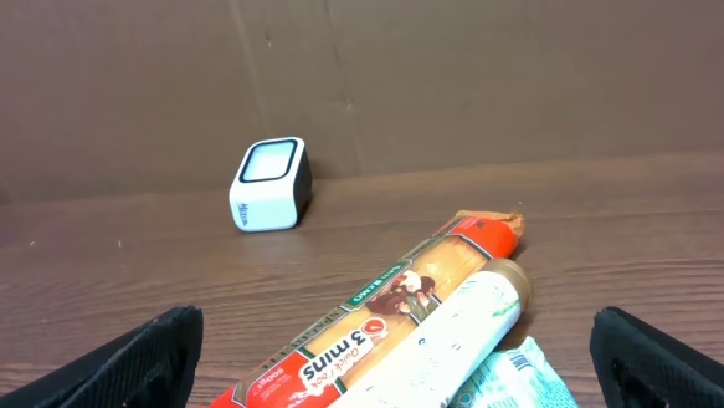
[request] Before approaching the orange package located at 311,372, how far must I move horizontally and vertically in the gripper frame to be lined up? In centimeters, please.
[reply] It's 5.6 cm to the left and 15.4 cm down in the gripper's frame.
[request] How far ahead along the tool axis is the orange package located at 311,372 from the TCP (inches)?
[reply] About 4.6 in along the axis.
